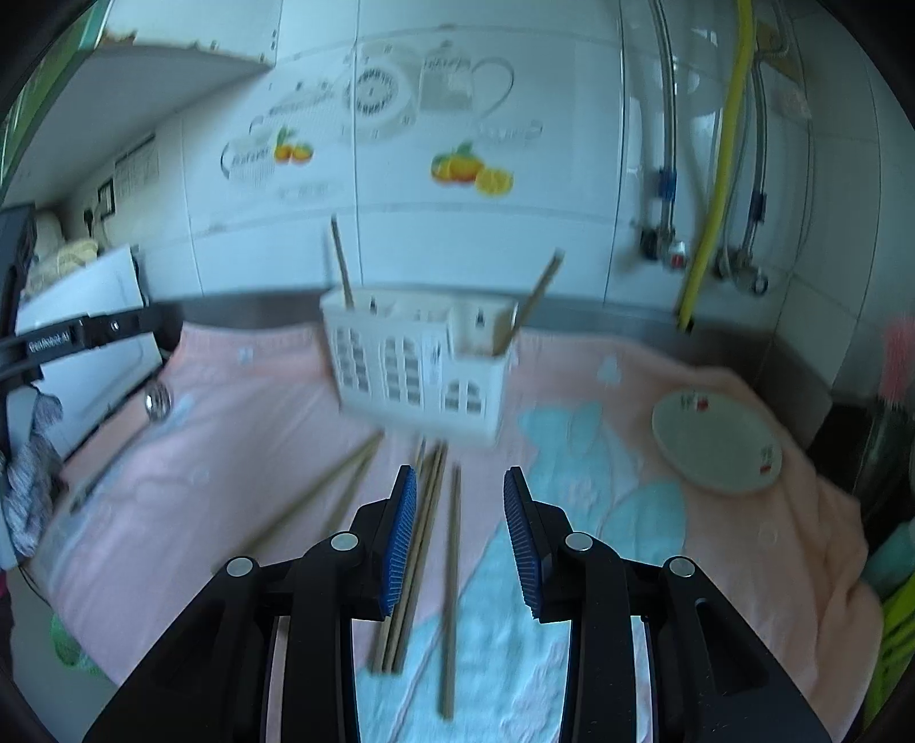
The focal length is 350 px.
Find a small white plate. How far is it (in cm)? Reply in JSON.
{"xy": [709, 437], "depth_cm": 35.5}
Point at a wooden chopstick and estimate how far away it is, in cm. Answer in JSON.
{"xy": [449, 664], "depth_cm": 18.7}
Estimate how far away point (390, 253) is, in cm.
43.6
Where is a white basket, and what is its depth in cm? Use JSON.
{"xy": [414, 359], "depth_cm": 32.8}
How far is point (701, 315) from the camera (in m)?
0.409
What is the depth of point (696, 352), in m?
0.418
